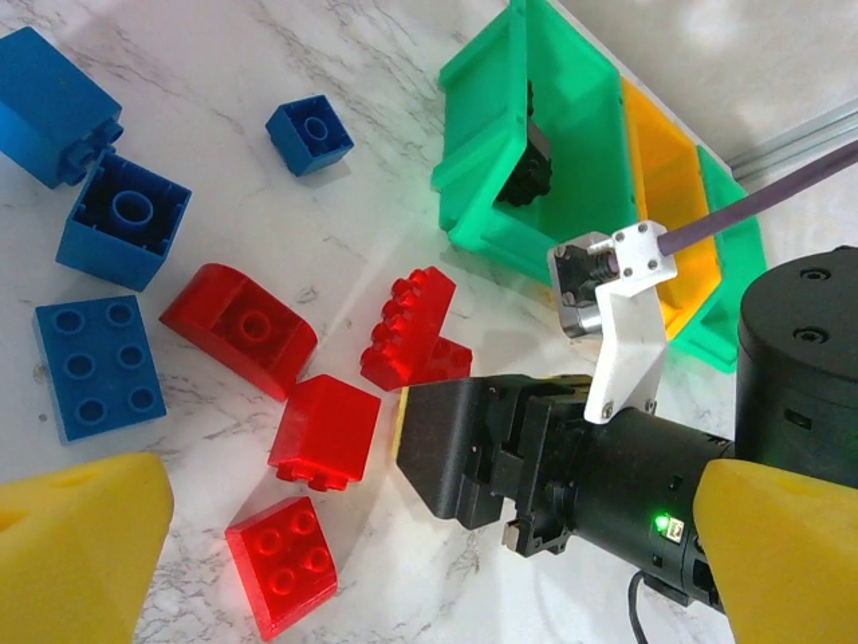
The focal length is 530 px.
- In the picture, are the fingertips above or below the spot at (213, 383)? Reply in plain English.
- In the picture, the fingertips are below the spot at (213, 383).
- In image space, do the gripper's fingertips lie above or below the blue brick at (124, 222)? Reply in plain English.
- The gripper's fingertips appear below the blue brick at (124, 222) in the frame.
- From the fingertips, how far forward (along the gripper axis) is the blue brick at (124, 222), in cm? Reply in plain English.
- Around 10.5 cm to go.
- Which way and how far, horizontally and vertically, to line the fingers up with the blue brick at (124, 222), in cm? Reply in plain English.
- 10.9 cm to the left and 1.3 cm up to line up with the blue brick at (124, 222).
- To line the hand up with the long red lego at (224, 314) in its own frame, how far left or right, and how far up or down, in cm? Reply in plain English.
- To center the long red lego at (224, 314) on the tool axis, the gripper moves 8.7 cm to the left and 3.2 cm down.
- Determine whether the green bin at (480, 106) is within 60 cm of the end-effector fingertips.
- Yes.
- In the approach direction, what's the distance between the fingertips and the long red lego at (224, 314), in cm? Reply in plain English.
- Around 12.0 cm to go.
